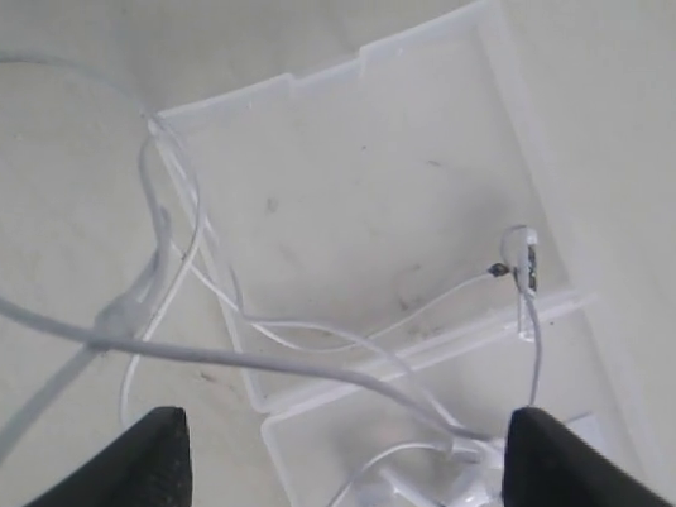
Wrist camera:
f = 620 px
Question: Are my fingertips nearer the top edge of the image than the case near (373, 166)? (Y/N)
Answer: N

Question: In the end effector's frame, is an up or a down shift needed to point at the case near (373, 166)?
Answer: up

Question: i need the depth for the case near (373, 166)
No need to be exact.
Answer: ~208 mm

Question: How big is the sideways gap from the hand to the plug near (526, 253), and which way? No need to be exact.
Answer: 60 mm right

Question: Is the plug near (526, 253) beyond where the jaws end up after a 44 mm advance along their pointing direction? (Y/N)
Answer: Y

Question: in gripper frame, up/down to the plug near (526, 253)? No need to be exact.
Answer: 9 mm up

